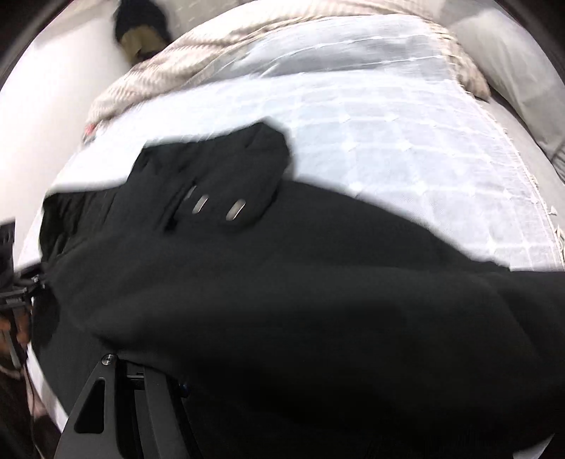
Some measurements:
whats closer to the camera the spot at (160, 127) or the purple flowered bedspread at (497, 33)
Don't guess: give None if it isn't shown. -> None
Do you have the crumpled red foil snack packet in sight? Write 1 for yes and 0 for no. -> 0
